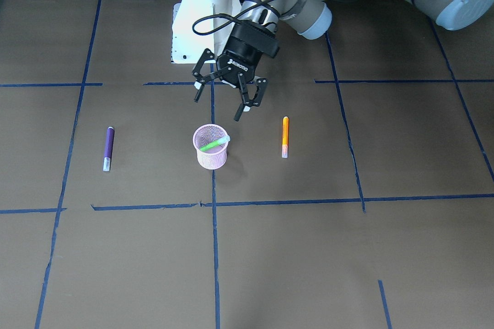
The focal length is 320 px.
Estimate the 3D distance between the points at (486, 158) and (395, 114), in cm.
28.3
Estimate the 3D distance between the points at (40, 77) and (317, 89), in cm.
86.3
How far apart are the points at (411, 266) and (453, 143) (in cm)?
41.1
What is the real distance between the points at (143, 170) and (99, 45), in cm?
48.1
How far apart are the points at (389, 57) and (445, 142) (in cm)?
34.0
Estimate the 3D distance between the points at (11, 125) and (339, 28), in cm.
109.8
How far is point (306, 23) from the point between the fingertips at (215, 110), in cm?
26.0
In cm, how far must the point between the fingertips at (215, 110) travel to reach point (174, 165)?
28.1
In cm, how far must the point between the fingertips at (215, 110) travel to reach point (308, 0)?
28.3
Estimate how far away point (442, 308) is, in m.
0.75
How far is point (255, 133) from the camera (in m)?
0.93
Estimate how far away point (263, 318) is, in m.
0.73
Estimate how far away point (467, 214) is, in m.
0.85
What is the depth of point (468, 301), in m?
0.76
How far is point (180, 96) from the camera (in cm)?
96.9
